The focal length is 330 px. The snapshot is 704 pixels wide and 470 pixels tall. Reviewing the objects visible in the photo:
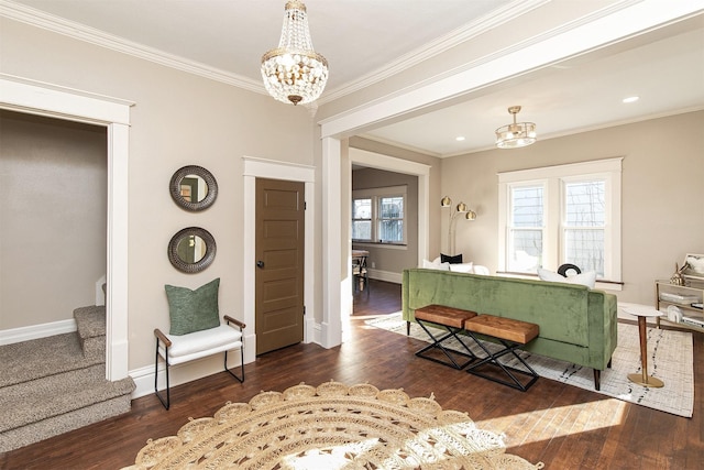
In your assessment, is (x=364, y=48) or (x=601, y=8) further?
(x=364, y=48)

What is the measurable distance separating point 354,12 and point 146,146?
6.63ft

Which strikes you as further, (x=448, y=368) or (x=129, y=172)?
(x=448, y=368)

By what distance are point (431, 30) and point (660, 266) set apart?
486cm

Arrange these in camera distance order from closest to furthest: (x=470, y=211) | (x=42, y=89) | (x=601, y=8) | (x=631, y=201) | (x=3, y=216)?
(x=601, y=8)
(x=42, y=89)
(x=3, y=216)
(x=631, y=201)
(x=470, y=211)

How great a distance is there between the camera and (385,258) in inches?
328

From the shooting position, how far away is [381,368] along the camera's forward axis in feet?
10.8

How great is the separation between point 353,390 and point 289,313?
1.33m

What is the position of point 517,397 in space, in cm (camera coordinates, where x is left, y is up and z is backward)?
(-136, -134, -270)

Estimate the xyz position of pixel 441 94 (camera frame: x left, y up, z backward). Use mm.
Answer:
(-744, 1169, -2717)

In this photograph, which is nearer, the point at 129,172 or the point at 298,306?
the point at 129,172

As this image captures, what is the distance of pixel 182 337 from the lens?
280 cm

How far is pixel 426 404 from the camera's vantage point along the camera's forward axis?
2.58 meters

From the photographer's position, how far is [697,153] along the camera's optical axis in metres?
4.43

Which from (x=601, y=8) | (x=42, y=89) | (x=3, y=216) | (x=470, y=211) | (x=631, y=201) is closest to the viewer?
(x=601, y=8)

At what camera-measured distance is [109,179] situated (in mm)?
2646

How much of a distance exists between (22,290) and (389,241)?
6.60 meters

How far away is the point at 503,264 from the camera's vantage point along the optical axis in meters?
6.35

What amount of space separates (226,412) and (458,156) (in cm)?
629

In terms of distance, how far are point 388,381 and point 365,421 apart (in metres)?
0.67

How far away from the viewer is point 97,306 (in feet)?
11.8

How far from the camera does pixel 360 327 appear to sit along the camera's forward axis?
464cm

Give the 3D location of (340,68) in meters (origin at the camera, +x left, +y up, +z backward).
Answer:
(0.11, 1.61, -3.18)
